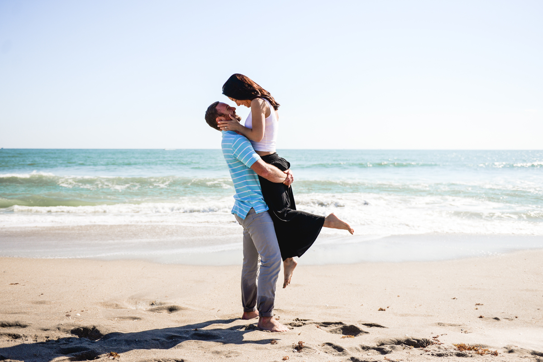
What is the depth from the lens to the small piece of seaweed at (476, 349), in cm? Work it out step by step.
Edge pixels: (453, 344), (498, 353)
Actual size across the line of sight ≈ 31.1 cm
Size in pixels = √((498 − 453)² + (353 − 344)²) = 46 px
Focal length ≈ 340 px
Depth = focal length × actual size ÷ size in pixels = 340 × 31.1 ÷ 46 = 229.9 cm
